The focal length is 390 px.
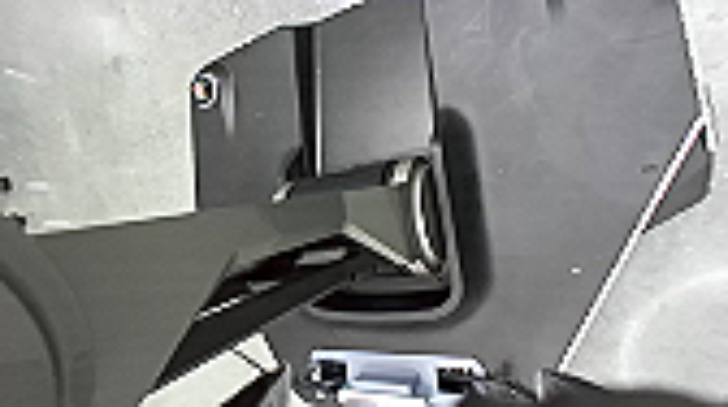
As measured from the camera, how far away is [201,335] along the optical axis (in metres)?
0.219

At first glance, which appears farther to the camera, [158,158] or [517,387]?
[158,158]

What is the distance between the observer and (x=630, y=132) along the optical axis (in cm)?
35.1

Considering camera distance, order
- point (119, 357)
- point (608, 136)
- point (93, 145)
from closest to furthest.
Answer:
point (119, 357)
point (608, 136)
point (93, 145)

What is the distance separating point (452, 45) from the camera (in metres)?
0.432

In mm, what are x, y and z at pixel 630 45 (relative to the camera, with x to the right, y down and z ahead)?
(241, -143, 353)

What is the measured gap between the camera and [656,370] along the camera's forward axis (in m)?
0.619

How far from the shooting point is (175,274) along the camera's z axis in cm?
17.1

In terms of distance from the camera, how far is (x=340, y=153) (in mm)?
550

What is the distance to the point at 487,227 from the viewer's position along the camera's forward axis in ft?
1.316

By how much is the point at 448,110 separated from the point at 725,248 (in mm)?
482

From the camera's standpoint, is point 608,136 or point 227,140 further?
point 227,140

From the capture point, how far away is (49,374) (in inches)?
4.70

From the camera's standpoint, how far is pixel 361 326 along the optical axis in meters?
0.479

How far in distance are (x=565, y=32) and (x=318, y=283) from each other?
0.333 meters

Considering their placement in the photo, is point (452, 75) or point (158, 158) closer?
point (452, 75)

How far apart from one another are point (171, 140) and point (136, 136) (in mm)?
150

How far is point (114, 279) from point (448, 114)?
1.176ft

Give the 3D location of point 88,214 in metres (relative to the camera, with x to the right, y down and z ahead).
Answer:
(-0.915, 0.037, 1.305)

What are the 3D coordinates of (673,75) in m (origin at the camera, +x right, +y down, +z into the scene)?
(0.268, -0.110, 0.337)

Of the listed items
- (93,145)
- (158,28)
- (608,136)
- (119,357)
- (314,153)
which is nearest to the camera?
(119,357)

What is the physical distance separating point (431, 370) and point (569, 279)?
0.570 feet

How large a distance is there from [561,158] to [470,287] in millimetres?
157
